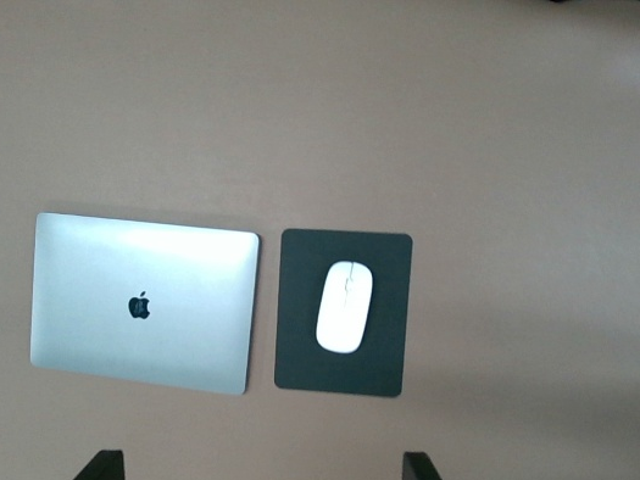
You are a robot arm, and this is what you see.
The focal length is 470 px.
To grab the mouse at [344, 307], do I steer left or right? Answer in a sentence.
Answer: To grasp the mouse at [344, 307], the jaws have to slide right.
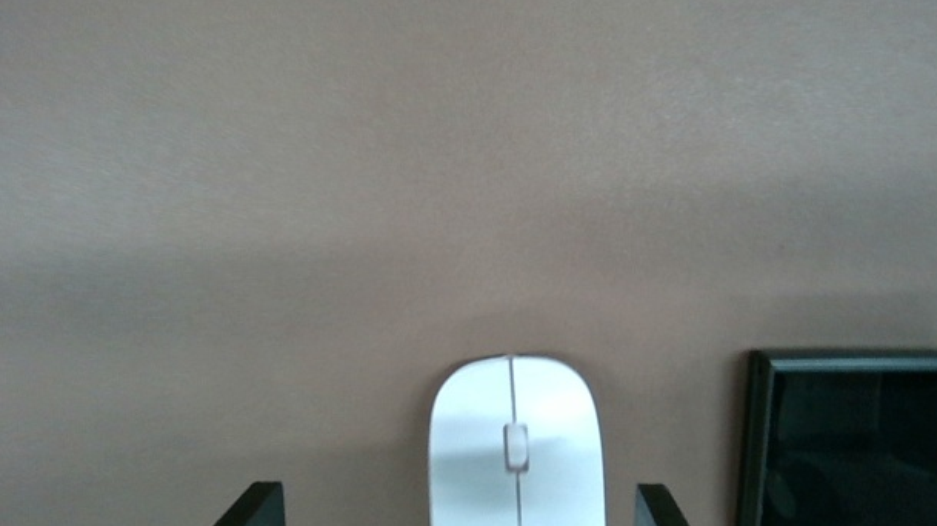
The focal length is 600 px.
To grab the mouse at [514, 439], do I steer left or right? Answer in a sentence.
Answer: To grasp the mouse at [514, 439], the jaws have to slide right.
